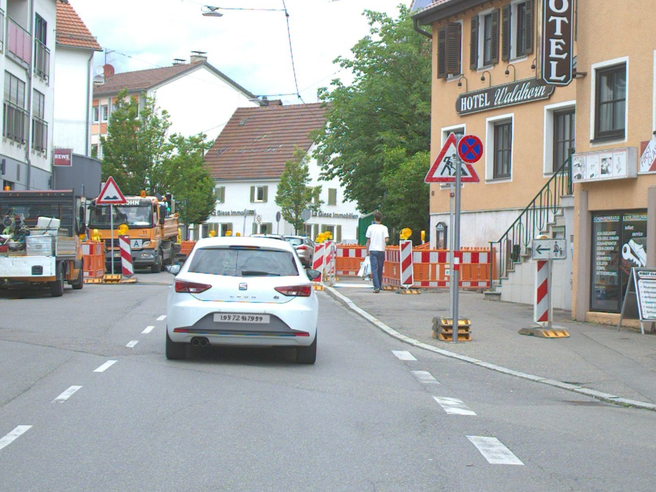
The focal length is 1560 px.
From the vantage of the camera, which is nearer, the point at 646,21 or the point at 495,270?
the point at 646,21

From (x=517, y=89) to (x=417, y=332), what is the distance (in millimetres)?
13551

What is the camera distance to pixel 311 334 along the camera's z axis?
17.0 meters

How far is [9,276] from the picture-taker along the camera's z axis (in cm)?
3191

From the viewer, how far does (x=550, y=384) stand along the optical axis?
1726cm

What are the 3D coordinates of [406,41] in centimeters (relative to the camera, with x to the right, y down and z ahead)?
(269, -702, 5390)

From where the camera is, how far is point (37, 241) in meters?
34.3

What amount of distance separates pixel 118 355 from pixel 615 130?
38.4 feet

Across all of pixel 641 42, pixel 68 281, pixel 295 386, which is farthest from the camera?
pixel 68 281

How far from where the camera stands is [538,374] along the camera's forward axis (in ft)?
60.2

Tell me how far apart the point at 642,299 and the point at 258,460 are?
15401mm

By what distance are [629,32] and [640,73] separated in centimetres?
91

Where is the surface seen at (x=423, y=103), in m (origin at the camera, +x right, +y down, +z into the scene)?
(3.15, -4.66, 51.30)

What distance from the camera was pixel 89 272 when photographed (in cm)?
3571

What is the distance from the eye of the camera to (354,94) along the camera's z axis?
5417 centimetres

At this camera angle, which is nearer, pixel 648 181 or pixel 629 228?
pixel 648 181

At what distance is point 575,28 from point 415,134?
25.7 m

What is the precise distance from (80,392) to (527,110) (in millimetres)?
24049

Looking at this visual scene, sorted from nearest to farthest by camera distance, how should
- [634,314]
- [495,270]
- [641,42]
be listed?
[634,314] < [641,42] < [495,270]

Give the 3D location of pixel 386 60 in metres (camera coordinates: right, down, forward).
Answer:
(1.97, -6.15, 52.07)

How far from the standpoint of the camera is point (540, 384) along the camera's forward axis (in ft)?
57.1

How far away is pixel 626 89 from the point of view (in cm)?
2714

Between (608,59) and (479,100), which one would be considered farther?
(479,100)
